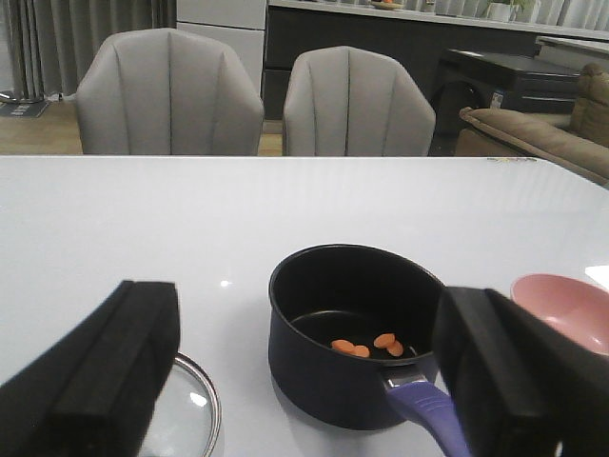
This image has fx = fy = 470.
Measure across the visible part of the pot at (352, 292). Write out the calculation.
Actual span ≈ 17.6 cm
Edges: (343, 244), (372, 429)
Span in the image = √((372 − 343)² + (429 − 244)²) = 187 px
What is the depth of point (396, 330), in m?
0.491
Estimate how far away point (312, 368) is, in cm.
37.4
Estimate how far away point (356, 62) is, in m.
1.443
